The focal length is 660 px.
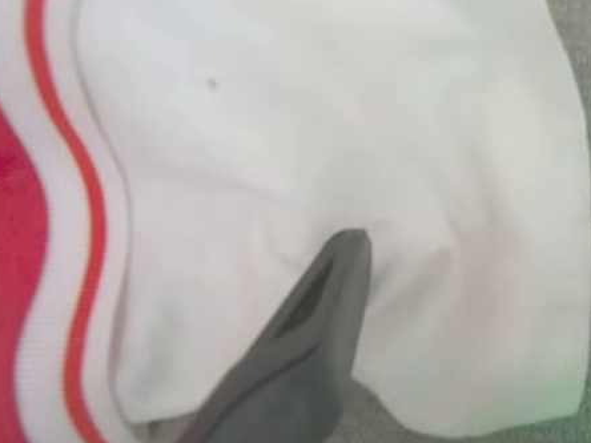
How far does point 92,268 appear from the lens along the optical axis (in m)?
0.12

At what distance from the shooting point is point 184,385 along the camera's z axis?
0.12 m

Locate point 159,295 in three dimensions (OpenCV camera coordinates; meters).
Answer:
(-0.021, 0.012, 0.121)

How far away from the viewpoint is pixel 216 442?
0.247ft

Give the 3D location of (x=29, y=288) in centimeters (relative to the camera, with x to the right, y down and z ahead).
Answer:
(-4.1, 1.0, 12.3)

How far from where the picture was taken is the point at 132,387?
0.13 m

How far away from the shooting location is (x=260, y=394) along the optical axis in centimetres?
8.0

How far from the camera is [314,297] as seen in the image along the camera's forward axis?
0.308 ft

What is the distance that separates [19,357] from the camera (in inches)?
4.94

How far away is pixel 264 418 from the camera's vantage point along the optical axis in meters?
0.08

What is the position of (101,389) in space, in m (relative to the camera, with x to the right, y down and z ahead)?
(-0.030, 0.027, 0.125)

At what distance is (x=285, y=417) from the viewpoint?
8.1cm
